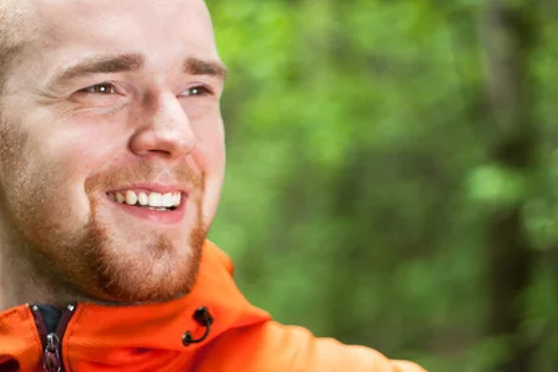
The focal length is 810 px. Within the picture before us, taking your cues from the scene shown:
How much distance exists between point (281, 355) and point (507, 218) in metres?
4.03

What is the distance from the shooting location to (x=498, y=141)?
17.7 feet

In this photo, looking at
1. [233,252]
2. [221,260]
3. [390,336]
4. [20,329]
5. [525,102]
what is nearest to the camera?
[20,329]

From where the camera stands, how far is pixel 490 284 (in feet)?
18.2

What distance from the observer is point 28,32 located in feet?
5.58

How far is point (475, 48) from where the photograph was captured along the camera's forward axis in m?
7.46

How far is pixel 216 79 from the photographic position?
1.78 m

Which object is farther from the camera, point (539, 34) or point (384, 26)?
point (384, 26)

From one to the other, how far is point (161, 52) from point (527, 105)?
4.30 metres

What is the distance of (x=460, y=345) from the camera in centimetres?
997

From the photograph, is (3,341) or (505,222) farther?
(505,222)

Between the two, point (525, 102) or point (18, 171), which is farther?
point (525, 102)

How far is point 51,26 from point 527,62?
4.47 m

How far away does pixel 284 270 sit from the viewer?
383 inches

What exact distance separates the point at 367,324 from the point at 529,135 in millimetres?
4815

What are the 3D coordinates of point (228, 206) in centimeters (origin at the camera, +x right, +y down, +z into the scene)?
(-58, 24, 932)

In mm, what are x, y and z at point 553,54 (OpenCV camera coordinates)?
(1942, -933, 5753)

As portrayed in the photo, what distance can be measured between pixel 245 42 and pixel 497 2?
1933mm

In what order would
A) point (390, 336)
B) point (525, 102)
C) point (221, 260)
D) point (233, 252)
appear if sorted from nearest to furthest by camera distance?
point (221, 260) < point (525, 102) < point (233, 252) < point (390, 336)

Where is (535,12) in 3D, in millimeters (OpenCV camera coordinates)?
(1833, -1237, 5790)

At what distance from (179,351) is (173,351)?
0.01m

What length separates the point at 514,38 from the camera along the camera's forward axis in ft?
17.9

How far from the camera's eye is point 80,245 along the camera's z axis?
166 cm
